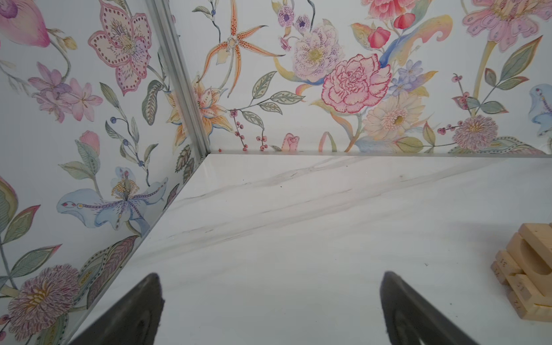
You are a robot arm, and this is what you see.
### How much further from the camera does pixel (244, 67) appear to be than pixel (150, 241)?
12.5 cm

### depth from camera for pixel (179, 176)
63.1 cm

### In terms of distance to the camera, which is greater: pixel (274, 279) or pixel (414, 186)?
Pixel (414, 186)

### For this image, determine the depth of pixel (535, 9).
41.6 cm

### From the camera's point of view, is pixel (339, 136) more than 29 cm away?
Yes

